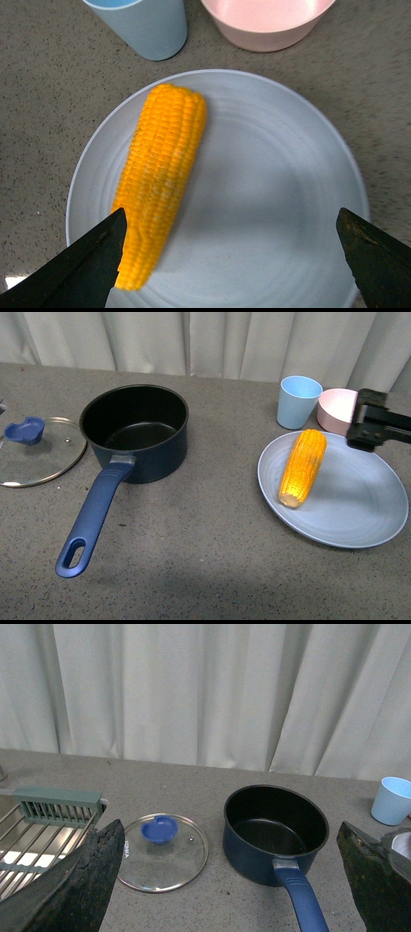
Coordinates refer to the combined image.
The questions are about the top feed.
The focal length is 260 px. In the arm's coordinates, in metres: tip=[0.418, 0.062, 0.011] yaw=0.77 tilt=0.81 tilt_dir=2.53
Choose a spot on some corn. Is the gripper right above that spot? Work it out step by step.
Corn: pixel (161, 180)
Where the gripper would land: (241, 221)
Gap right in the picture: about -0.051 m
Gap up in the picture: about 0.025 m
Picture right, in the arm's axes = (cos(yaw), sin(yaw)) = (cos(0.77), sin(0.77)) = (0.718, 0.696)
Picture up, in the arm's axes = (-sin(yaw), cos(yaw)) = (-0.696, 0.718)
Move = gap right * picture right + gap up * picture up = -0.051 * (0.718, 0.696) + 0.025 * (-0.696, 0.718) = (-0.054, -0.018) m
New position = tip + move = (0.418, 0.062) + (-0.054, -0.018) = (0.364, 0.044) m
Distance to move = sqrt((-0.054)^2 + (-0.018)^2) = 0.057 m
Lined up (within 0.02 m)? 0.057 >= 0.02, so no
